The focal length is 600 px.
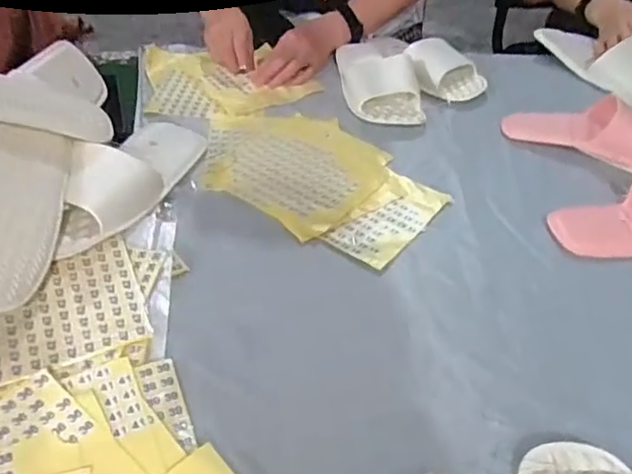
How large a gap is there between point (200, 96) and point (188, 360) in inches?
17.23

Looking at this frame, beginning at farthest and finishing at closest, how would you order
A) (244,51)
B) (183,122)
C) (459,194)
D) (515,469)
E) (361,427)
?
(244,51) → (183,122) → (459,194) → (361,427) → (515,469)

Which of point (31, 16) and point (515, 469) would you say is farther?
point (31, 16)

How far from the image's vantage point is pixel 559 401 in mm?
510

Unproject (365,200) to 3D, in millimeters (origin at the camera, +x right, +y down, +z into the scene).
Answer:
(58, -43, 694)

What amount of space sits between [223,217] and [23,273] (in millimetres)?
208

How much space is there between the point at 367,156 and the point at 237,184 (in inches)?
6.84

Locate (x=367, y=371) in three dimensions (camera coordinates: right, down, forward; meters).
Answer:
(0.046, 0.121, 0.536)

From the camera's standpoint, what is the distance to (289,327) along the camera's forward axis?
577mm

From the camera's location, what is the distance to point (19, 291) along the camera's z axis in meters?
0.507

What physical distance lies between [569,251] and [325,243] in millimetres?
268

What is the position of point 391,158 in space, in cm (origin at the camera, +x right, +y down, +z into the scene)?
(9.7, -10.0, 76.3)

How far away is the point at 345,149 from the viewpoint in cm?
77.6

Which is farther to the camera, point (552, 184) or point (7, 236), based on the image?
point (552, 184)

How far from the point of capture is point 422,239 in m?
0.648

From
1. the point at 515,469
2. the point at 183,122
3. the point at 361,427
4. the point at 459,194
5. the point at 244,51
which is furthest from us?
the point at 244,51

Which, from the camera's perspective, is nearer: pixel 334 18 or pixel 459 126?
pixel 459 126

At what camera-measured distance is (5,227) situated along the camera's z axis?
0.530 m

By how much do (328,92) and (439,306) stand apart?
1.372 ft

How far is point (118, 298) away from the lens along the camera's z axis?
1.806 ft

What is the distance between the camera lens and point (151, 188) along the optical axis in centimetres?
64.5

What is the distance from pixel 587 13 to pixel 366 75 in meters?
0.584

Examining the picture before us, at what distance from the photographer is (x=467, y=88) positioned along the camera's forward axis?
88.2 cm
